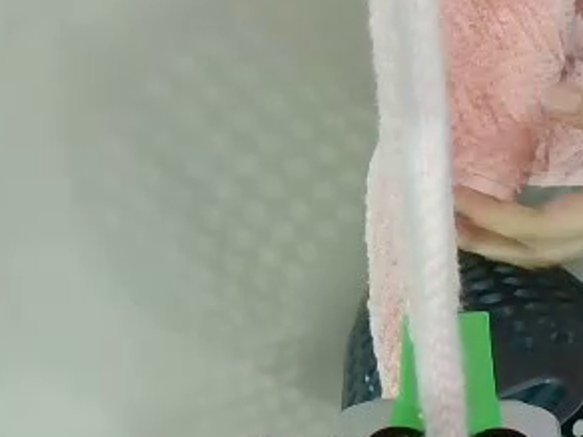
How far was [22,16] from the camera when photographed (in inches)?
17.58

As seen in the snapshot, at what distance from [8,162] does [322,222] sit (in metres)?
0.226

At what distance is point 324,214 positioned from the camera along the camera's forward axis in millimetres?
501

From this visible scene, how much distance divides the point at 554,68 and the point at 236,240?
24.6 centimetres

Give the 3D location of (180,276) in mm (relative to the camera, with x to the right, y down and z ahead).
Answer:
(-80, 42, 518)

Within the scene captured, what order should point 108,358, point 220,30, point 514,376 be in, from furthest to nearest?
1. point 108,358
2. point 220,30
3. point 514,376

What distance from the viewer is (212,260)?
1.683 ft

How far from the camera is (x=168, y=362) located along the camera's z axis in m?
0.545

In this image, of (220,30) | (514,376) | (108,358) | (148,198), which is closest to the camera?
(514,376)

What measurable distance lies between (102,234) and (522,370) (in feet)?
1.016

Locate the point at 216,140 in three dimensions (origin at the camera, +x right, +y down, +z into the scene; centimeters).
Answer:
(-5.1, -5.1, 47.9)

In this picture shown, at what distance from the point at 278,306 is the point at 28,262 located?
0.188 m

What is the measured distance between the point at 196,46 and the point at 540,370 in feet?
0.947

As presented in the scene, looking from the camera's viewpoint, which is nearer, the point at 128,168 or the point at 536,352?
the point at 536,352

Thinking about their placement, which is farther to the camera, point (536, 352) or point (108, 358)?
point (108, 358)

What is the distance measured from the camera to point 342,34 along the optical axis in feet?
1.486

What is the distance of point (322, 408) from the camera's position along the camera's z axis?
1.848 feet

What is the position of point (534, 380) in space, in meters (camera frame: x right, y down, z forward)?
(0.108, 0.075, 0.310)

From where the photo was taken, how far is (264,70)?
46.2 cm

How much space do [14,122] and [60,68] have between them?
5.2cm

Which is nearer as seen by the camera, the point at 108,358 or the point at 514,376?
the point at 514,376

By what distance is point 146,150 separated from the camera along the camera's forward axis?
1.582 feet

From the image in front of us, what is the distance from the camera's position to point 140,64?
460mm
